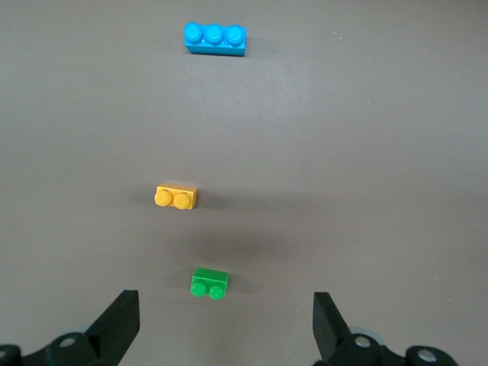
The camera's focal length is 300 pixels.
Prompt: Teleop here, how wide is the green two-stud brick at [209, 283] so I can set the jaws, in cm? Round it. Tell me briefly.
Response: Approximately 6 cm.

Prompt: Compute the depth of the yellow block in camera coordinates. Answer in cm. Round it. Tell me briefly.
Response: Roughly 49 cm.

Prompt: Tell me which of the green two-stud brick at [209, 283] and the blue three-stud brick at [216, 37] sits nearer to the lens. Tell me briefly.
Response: The blue three-stud brick is nearer.

